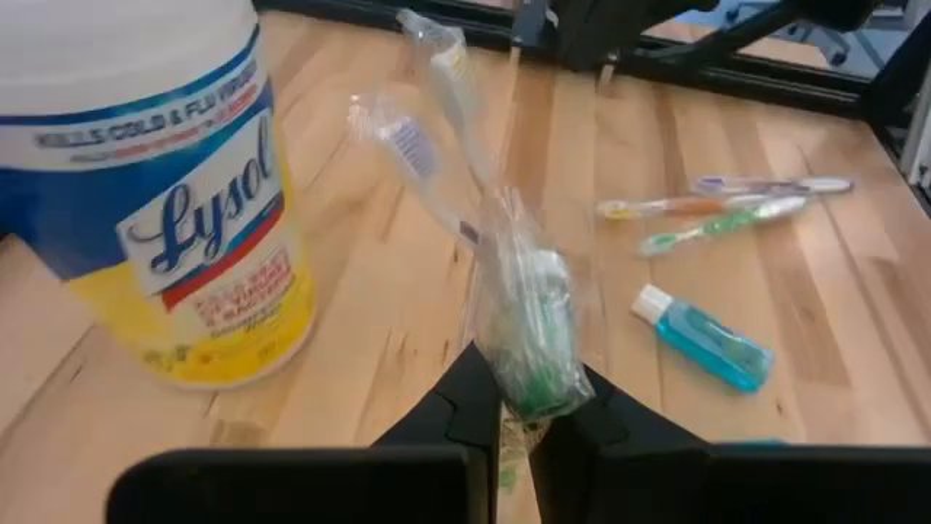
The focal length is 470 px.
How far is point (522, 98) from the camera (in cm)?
50.0
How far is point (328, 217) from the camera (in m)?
0.365
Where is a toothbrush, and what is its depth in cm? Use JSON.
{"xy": [777, 208], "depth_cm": 40.8}
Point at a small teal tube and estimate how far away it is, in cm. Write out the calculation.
Position in the image: (725, 351)
Edge pixels: (690, 358), (713, 319)
Size in the image = sqrt((713 - 690)**2 + (358 - 319)**2) = 45 px
Actual size ~ 3.1 cm
Depth = focal length * actual size / size in the image = 470 * 3.1 / 45 = 32.4 cm
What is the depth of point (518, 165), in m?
0.428
